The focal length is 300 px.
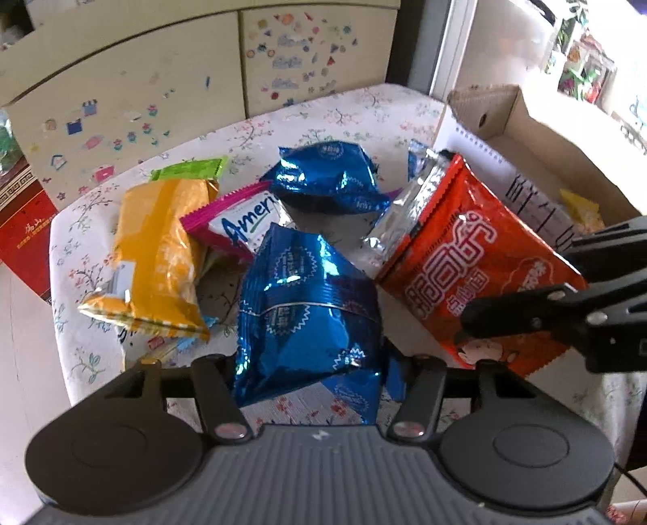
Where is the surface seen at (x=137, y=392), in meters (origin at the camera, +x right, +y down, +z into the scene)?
(-0.055, 0.037, 0.074)

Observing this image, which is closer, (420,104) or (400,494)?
(400,494)

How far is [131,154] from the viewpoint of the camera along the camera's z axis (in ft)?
0.900

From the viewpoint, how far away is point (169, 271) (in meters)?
0.140

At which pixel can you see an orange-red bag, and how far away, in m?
(477, 263), 0.121 m

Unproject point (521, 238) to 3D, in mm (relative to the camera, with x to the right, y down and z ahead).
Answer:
(87, -14, 109)

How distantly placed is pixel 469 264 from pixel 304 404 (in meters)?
0.115

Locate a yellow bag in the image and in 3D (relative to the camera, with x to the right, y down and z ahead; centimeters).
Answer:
[158, 250], at (-8.5, -1.1, 14.2)

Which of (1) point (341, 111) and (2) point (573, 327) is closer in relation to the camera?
(2) point (573, 327)

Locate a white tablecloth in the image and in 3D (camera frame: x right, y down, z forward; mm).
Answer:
(324, 117), at (5, -194, 347)

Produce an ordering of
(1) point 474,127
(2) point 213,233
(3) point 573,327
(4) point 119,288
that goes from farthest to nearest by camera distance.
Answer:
(1) point 474,127, (2) point 213,233, (4) point 119,288, (3) point 573,327

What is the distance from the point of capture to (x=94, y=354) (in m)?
0.164

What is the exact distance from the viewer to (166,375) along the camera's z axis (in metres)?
0.083

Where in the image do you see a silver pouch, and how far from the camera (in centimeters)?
(409, 210), 18.5 centimeters

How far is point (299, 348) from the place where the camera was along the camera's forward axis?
0.103 metres

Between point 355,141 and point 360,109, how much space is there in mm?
95

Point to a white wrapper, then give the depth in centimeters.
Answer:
[243, 222], 16.8 centimeters

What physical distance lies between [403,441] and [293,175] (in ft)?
0.612

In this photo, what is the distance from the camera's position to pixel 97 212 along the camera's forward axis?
24.1 cm

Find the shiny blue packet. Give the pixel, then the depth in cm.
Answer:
(307, 311), 11.0 cm

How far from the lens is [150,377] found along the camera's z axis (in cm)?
7.8

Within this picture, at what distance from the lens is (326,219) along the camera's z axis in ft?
0.786
